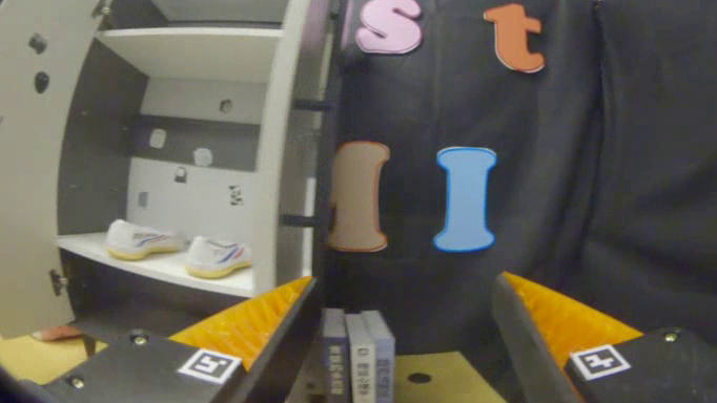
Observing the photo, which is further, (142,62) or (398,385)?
(398,385)

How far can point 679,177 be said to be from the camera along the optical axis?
556 millimetres

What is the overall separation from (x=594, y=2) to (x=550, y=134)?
0.687 m

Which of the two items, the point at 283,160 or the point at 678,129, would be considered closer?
the point at 283,160

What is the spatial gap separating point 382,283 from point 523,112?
669mm

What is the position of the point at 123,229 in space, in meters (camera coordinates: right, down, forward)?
(-0.394, 0.075, 0.464)

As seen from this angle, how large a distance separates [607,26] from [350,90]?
3.139ft

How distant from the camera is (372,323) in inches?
23.58

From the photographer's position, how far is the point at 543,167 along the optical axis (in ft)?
2.766

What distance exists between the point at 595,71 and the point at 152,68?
4.299ft

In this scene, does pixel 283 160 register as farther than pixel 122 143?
No

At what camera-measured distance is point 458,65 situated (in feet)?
2.730

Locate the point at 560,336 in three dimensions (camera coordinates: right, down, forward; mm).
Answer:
(65, 56, 91)

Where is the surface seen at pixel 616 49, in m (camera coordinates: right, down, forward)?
(0.854, -0.536, 0.759)

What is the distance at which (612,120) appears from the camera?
2.641 feet

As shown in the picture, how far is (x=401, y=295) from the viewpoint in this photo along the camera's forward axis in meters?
0.880

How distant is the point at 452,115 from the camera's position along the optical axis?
0.843 meters

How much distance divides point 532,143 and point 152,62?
1033 millimetres

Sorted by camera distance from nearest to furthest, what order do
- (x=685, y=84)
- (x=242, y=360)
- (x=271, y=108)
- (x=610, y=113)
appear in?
(x=242, y=360) < (x=271, y=108) < (x=685, y=84) < (x=610, y=113)

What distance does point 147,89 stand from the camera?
724mm

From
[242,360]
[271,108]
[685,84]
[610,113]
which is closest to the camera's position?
[242,360]

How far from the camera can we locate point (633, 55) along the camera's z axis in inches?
27.05

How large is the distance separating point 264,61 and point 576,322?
0.684 metres
